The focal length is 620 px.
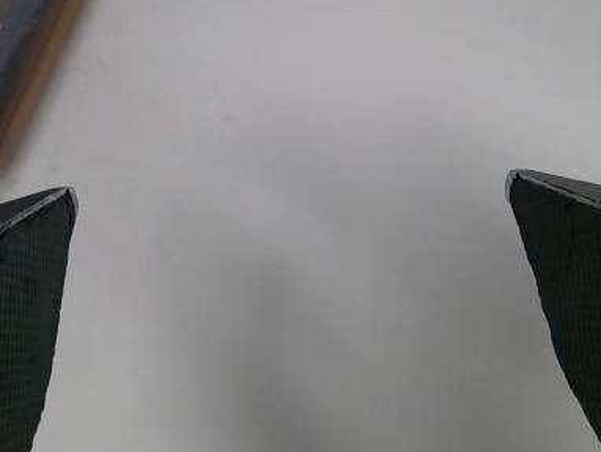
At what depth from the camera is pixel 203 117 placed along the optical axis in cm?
20.9

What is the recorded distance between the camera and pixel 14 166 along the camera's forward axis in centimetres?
19.6

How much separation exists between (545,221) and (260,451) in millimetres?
91

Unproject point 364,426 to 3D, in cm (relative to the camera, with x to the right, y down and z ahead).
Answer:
(1.4, 4.6, 15.1)

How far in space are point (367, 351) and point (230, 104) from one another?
0.322 feet

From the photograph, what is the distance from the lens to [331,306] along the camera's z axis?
170mm

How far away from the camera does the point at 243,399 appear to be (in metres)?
0.158

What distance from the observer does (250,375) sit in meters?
0.162

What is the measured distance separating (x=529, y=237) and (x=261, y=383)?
0.085 m

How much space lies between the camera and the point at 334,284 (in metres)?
0.173

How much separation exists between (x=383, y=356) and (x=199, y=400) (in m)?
0.047

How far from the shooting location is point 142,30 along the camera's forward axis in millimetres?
233

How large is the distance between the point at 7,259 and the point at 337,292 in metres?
0.112

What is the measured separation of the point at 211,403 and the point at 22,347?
89mm

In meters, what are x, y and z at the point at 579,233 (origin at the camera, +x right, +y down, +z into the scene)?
(0.036, 0.001, 0.086)

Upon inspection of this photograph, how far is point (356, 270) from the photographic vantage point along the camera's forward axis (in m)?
0.175

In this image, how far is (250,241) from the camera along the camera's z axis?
182 millimetres

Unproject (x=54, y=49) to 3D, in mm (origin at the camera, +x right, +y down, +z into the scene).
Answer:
(-95, -68, 226)
